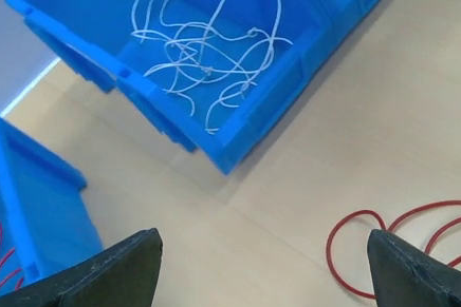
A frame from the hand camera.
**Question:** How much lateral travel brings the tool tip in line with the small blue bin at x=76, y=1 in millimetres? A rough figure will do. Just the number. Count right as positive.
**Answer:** -186

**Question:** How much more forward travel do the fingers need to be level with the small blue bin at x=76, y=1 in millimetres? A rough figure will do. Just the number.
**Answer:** 304

